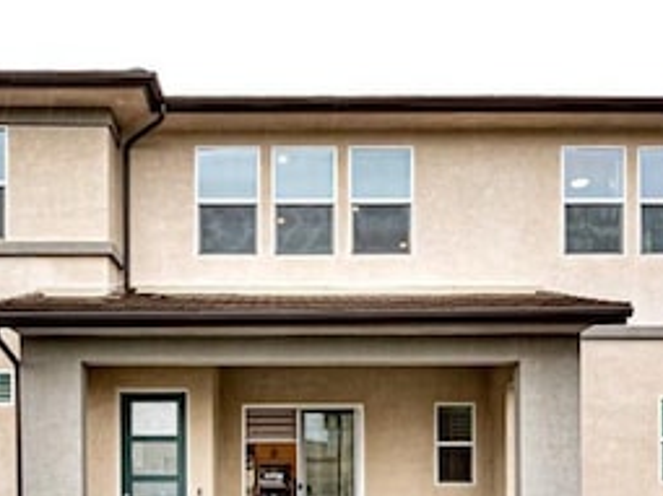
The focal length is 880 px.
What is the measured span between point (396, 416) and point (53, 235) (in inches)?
223

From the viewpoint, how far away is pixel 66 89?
39.3 feet

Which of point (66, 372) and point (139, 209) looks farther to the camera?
point (139, 209)

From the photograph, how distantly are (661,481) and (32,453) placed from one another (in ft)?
29.4

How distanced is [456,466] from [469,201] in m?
3.97

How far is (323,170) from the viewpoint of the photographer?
44.7 feet

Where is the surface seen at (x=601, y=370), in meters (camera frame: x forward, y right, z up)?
(13.40, 3.96, -1.84)

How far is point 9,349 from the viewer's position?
11.5 meters

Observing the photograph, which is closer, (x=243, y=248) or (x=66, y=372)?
(x=66, y=372)

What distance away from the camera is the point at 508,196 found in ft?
45.3

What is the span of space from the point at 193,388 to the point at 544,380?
467 centimetres

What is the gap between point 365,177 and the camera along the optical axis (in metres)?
13.7

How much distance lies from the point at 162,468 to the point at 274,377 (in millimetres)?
2242

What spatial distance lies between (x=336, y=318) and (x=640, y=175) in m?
5.81

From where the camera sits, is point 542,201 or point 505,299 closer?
point 505,299

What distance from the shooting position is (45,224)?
12.2 metres

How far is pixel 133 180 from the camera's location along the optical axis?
13.3m

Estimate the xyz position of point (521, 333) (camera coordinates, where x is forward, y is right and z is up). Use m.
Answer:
(11.27, 2.34, -1.10)

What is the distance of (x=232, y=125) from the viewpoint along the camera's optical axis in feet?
43.7

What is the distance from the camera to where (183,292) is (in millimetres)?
13045

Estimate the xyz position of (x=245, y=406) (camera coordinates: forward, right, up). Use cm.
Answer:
(1307, -130, -239)
